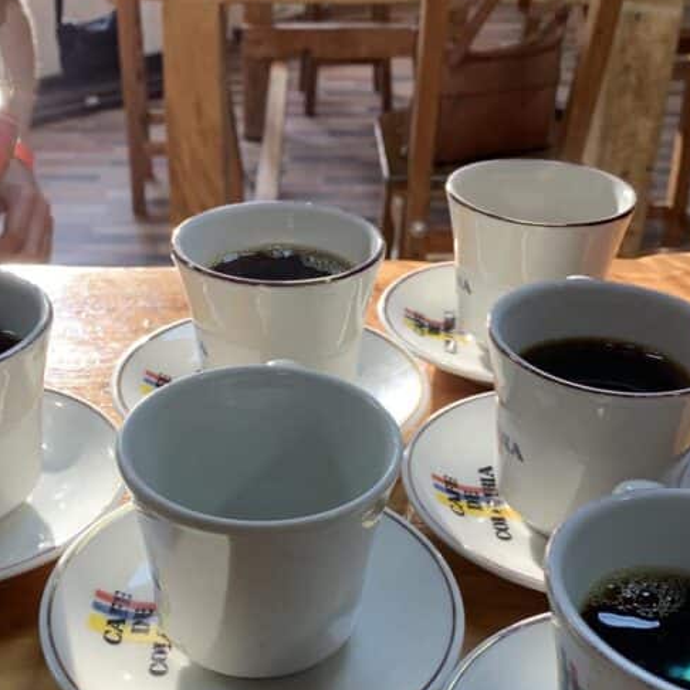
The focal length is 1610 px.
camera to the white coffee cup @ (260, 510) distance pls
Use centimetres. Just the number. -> 48.4
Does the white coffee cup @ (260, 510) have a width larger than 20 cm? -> no
